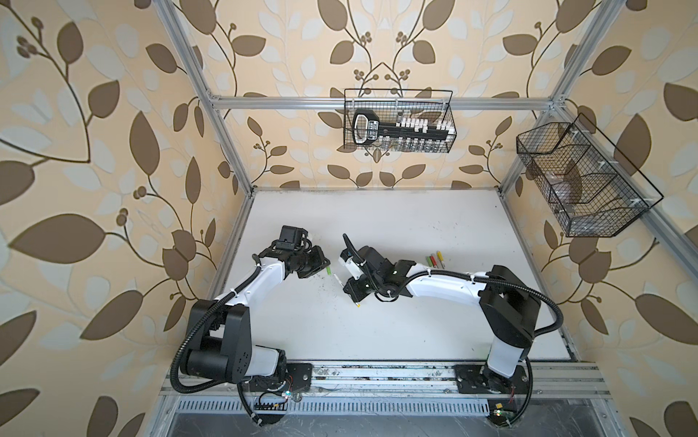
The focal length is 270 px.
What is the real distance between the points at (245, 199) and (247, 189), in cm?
5.1
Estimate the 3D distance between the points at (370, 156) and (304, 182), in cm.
34.0
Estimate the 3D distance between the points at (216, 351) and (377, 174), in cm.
94.0
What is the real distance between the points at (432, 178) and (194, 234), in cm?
97.9
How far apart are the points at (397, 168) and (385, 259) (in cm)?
60.7
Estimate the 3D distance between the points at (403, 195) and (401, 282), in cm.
68.0
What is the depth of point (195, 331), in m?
0.404
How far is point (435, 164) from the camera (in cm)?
117.3
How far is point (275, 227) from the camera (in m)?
0.721
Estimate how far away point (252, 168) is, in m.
1.209
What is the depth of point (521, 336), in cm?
46.1
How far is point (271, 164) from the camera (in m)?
1.186
